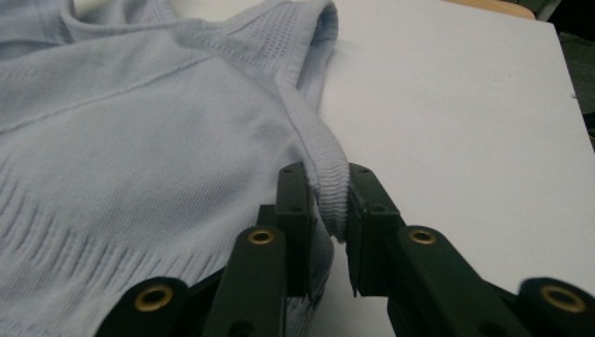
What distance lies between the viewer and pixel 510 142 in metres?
0.190

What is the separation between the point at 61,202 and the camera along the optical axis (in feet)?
0.412

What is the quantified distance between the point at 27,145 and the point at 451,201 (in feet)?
0.715

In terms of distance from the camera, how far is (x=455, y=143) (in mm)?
184

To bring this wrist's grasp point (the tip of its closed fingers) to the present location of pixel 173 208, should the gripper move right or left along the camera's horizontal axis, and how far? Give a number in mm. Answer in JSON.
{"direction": "left", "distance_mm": 62}

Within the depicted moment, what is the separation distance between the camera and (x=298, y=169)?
10.5 centimetres

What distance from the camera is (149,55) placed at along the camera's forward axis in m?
0.201

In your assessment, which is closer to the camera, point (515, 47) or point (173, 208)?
point (173, 208)

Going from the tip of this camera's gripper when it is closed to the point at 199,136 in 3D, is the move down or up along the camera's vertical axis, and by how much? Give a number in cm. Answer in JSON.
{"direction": "up", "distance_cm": 2.4}

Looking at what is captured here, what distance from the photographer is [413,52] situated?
0.813 feet

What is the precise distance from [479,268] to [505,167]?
7.2cm

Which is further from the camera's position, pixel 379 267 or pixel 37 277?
pixel 37 277

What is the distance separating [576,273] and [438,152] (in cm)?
8.3

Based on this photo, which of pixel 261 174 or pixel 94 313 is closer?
pixel 94 313

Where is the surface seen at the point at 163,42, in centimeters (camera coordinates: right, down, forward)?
(-9.1, -8.5, 20.7)

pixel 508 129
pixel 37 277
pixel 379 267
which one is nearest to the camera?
pixel 379 267

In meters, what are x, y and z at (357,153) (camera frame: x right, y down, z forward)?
(0.034, -0.008, 0.174)

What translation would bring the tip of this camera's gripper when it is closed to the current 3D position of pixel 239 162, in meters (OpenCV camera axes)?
(-0.037, -0.010, 0.037)

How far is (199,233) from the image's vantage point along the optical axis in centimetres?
12.3

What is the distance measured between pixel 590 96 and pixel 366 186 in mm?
1928

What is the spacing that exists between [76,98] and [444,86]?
0.800ft

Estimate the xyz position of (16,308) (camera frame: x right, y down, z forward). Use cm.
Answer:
(-8.9, 4.4, 9.6)

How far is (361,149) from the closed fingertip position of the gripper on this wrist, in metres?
0.072

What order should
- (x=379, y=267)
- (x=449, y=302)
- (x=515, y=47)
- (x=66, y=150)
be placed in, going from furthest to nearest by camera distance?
(x=515, y=47) → (x=66, y=150) → (x=379, y=267) → (x=449, y=302)

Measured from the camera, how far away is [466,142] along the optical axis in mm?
186

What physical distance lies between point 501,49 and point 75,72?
1.073ft

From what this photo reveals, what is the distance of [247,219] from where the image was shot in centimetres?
12.4
